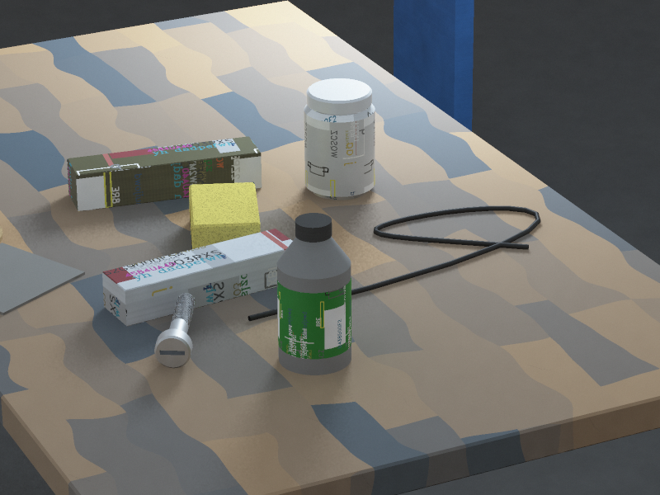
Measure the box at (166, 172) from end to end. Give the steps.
Real span ~ 18.5 cm
Opposite edges: (68, 185), (261, 161)
Span in pixels = sqrt((261 - 68)**2 + (185 - 161)**2) = 194 px
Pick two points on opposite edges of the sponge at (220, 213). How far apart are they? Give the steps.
Real span ~ 6.2 cm
Opposite edges: (190, 216), (257, 211)
Span in pixels = sqrt((257 - 190)**2 + (216 - 211)**2) = 67 px
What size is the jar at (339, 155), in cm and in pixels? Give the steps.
Real span ~ 11.5 cm
Opposite edges: (339, 78), (339, 200)
Span in pixels = 200 - 78 = 122 px
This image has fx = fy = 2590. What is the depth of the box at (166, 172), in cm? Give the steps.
Distance = focal length * real span / span in pixels = 2590 * 18.5 / 194 = 247.0 cm
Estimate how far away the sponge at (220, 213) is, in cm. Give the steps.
Distance = focal length * real span / span in pixels = 2590 * 6.2 / 67 = 239.7 cm
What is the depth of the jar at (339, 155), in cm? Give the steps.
Distance = focal length * real span / span in pixels = 2590 * 11.5 / 122 = 244.1 cm
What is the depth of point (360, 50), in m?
4.63
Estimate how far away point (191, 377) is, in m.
2.14
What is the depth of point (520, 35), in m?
4.70
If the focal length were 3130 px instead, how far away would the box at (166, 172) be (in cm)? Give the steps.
Distance = focal length * real span / span in pixels = 3130 * 18.5 / 194 = 298.5 cm
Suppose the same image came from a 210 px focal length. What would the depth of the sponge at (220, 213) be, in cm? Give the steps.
Distance = focal length * real span / span in pixels = 210 * 6.2 / 67 = 19.4 cm
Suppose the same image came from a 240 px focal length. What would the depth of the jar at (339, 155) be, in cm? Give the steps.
Distance = focal length * real span / span in pixels = 240 * 11.5 / 122 = 22.6 cm
